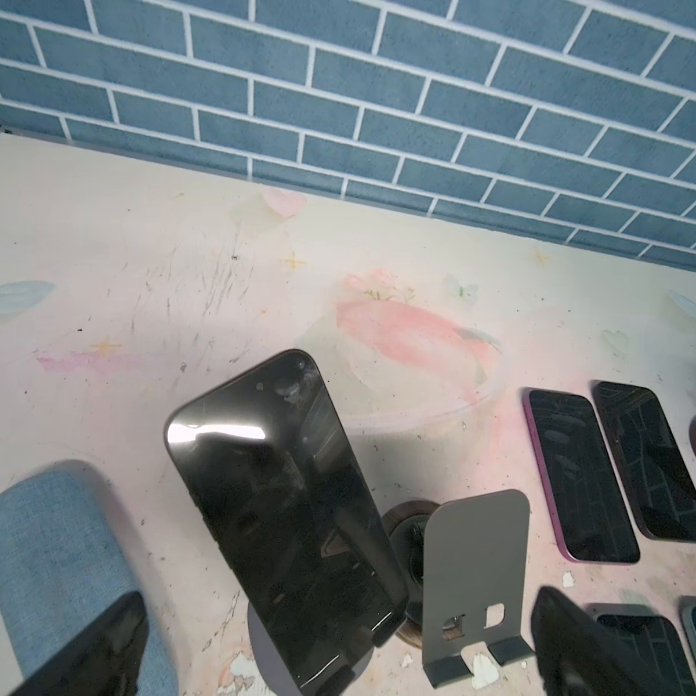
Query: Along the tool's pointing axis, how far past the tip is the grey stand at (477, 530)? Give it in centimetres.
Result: 9.9 centimetres more.
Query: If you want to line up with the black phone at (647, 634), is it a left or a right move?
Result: I'm going with right.
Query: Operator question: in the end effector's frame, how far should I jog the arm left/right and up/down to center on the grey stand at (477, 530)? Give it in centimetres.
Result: Go 8.1 centimetres right and 8.2 centimetres down.
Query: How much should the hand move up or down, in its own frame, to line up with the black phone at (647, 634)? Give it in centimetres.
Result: The gripper should go 20.3 centimetres down.
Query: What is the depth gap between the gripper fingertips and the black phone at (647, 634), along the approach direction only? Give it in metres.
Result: Roughly 0.118 metres.
